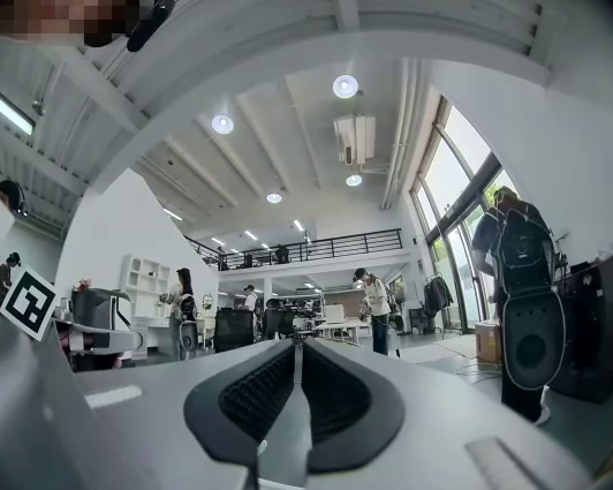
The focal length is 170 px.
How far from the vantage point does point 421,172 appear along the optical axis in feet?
13.134

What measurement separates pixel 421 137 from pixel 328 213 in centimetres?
389.9

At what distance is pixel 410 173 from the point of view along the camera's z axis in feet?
13.702

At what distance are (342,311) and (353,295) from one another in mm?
5587

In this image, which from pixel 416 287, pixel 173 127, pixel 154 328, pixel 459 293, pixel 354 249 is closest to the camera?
pixel 173 127

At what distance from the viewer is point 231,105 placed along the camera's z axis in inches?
141.54

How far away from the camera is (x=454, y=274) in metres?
3.127

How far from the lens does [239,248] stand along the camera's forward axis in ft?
28.228

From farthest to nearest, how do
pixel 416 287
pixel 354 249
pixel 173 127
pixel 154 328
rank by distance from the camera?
1. pixel 354 249
2. pixel 416 287
3. pixel 154 328
4. pixel 173 127

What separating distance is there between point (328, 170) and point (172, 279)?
5.624m

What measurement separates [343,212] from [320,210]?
0.876 meters

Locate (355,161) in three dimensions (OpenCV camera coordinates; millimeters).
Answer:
(1389, -2346, 4601)

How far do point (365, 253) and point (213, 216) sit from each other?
681.1 centimetres

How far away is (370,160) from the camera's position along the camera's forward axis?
200.68 inches

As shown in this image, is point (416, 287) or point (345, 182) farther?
point (345, 182)

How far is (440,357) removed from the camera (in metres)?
1.873

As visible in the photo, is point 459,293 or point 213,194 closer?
point 459,293

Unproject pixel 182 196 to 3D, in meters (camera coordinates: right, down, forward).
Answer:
(-4.982, -2.004, 6.004)

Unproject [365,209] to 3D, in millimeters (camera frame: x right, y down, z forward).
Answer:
(2155, -1304, 6115)

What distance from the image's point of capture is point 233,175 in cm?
580.3

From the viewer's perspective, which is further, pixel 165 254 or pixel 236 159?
pixel 236 159

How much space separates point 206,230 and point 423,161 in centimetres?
854.3

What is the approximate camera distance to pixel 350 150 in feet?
12.575
